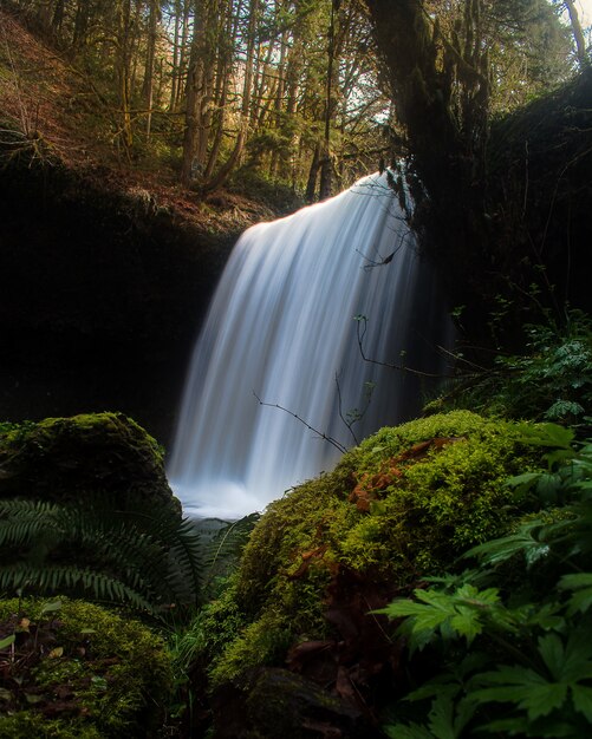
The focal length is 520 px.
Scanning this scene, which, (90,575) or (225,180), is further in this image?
(225,180)

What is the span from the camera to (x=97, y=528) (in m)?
2.64

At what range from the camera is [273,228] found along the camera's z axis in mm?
10539

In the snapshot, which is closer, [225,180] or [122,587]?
[122,587]

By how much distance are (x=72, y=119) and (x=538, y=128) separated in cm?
955

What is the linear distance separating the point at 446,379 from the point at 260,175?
376 inches

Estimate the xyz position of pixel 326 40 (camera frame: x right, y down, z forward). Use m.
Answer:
(0.77, -8.30, 13.02)

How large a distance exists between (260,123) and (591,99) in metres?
10.8

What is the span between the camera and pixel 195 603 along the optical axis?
2.67 m

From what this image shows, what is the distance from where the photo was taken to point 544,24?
979 cm

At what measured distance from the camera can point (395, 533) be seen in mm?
1586

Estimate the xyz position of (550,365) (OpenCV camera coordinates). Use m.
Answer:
(1.50, -0.02, 3.05)

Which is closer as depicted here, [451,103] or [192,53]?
[451,103]

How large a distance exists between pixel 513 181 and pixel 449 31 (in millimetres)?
2243

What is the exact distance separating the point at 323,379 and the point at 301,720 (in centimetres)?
653

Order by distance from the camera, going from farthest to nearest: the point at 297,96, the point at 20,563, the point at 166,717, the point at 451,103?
the point at 297,96 > the point at 451,103 > the point at 20,563 > the point at 166,717

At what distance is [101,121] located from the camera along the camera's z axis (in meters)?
11.1

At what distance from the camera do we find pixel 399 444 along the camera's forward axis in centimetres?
230

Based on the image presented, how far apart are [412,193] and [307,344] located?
3.06 meters

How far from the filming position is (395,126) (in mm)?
6336

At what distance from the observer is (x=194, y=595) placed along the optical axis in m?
2.69

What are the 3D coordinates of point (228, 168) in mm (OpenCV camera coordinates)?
(-1450, -4337, 11109)

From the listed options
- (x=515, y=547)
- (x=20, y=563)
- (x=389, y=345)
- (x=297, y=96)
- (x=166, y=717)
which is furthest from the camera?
(x=297, y=96)
